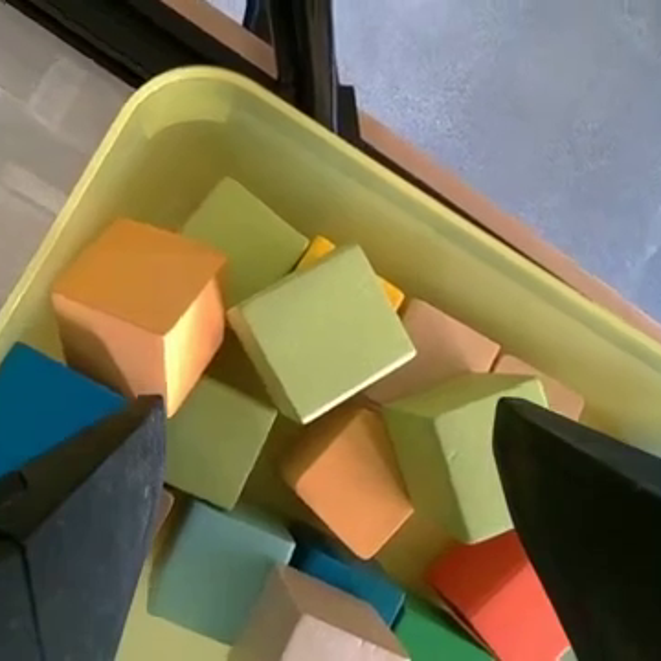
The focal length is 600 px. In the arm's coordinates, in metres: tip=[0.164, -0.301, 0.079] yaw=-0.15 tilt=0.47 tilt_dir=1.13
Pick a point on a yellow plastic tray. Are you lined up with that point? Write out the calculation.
Yellow plastic tray: pixel (232, 112)
Going straight down, the gripper lands at: (305, 427)
Offset right in the picture: about -0.017 m
Offset up in the picture: about 0.069 m
Picture right, in the arm's axes = (cos(yaw), sin(yaw)) = (cos(-0.15), sin(-0.15)) = (0.989, -0.149)
Picture up, in the arm's axes = (-sin(yaw), cos(yaw)) = (0.149, 0.989)
Move = offset right * picture right + offset up * picture up = -0.017 * (0.989, -0.149) + 0.069 * (0.149, 0.989) = (-0.007, 0.071) m
Goal = tip + move = (0.164, -0.301) + (-0.007, 0.071) = (0.157, -0.230) m
Length of the move = sqrt((-0.007)^2 + 0.071^2) = 0.071 m
Lined up (within 0.02 m)? 0.071 >= 0.02, so no
